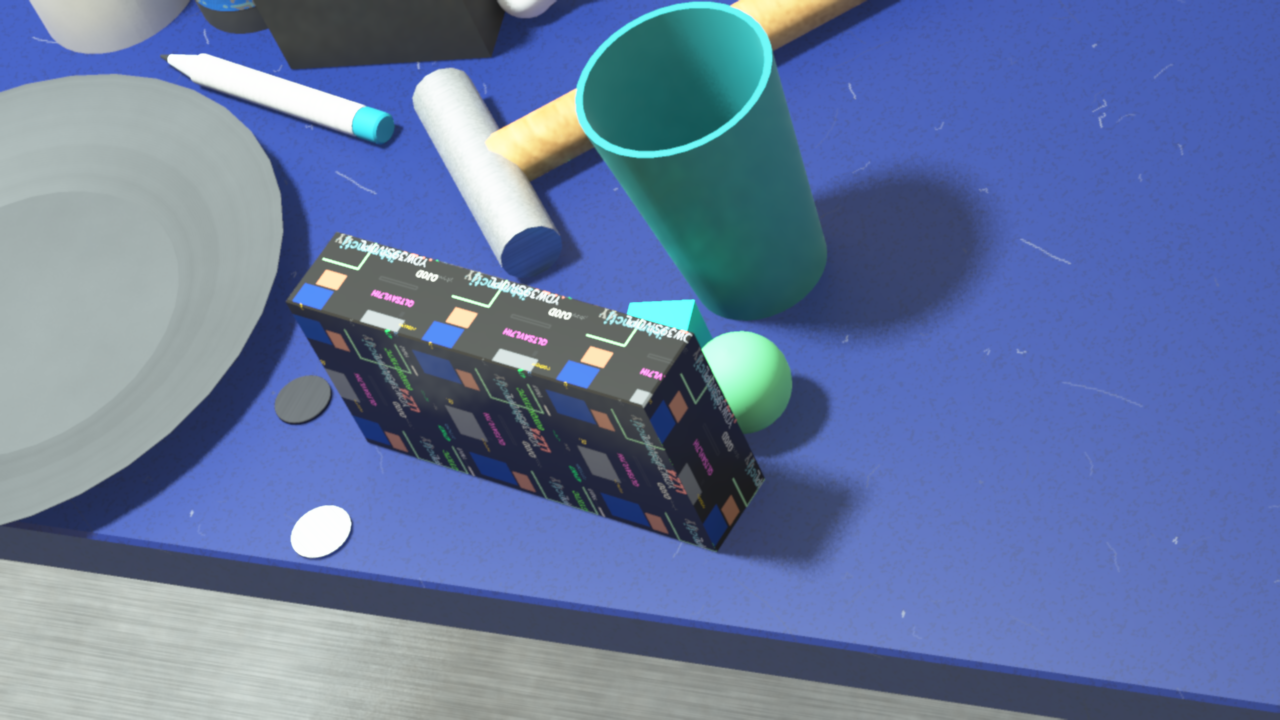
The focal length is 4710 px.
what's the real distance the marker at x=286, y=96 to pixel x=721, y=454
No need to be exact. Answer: About 0.3 m, straight-line.
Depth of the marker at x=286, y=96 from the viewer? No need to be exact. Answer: The camera is 2.0 m from the marker at x=286, y=96.
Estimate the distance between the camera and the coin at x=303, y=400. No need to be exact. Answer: That's 1.9 m.
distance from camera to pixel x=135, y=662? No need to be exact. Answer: Estimated at 2.8 m.
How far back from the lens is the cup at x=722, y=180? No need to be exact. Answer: Looks like 1.8 m.
